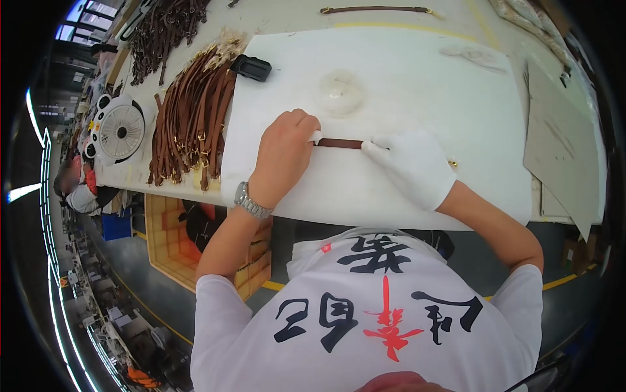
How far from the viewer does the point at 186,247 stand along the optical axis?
4.440ft

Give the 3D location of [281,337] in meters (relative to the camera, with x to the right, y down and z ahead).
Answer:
(-0.042, 0.162, 0.186)

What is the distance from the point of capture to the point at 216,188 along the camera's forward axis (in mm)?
430

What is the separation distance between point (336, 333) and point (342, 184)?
25.4 centimetres

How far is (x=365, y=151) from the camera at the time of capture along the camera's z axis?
33.8 centimetres

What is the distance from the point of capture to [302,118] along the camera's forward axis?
303 millimetres

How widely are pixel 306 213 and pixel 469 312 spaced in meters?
0.33

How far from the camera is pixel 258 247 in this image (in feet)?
3.43

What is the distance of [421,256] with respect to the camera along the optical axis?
285mm

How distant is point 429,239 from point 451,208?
15.4cm

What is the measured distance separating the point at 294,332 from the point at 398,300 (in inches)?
5.06

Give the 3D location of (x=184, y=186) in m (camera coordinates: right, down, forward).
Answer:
(-0.372, -0.029, 0.468)

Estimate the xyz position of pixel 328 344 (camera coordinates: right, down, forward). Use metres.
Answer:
(0.012, 0.152, 0.165)

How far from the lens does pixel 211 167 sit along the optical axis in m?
0.42

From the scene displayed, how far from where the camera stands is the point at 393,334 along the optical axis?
0.548ft

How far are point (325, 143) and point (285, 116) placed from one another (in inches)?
3.51

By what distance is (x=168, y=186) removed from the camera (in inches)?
19.20
